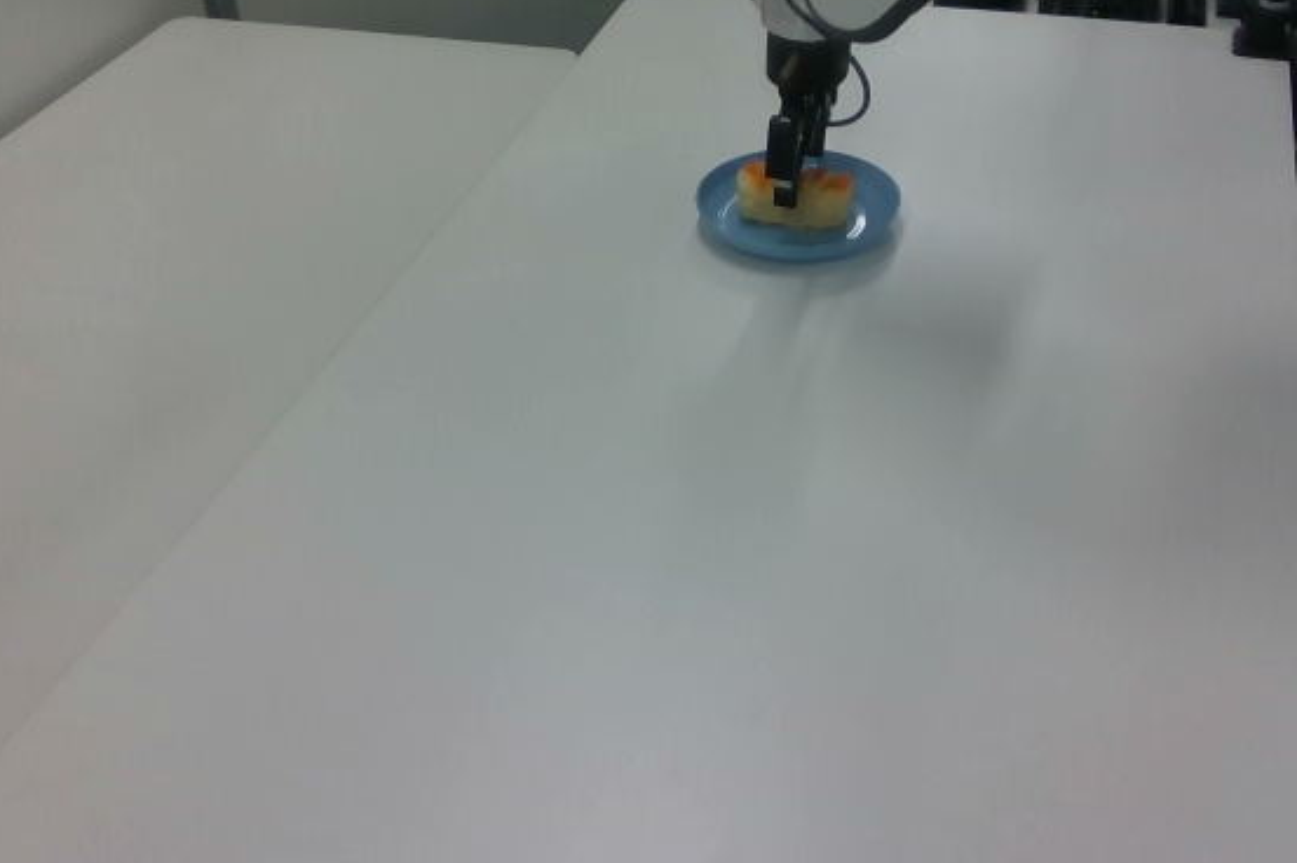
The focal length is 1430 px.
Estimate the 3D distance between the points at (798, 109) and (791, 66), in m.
0.04
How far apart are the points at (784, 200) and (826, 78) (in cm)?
12.4
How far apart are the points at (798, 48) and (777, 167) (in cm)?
10.8
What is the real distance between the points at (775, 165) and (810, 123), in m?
0.05
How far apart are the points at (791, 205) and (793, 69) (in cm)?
13.7
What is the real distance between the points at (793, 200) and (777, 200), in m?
0.02
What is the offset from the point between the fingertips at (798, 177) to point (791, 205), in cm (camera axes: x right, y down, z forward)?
-1.3, 3.2, -3.7
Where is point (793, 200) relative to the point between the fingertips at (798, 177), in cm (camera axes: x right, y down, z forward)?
-1.2, 2.8, -4.1
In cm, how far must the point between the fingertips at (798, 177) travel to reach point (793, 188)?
5.4
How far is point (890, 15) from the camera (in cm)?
108.8
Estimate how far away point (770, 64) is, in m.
1.29
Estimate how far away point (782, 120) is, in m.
1.28
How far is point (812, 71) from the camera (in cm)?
126.8
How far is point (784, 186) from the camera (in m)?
1.33
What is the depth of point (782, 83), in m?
1.29
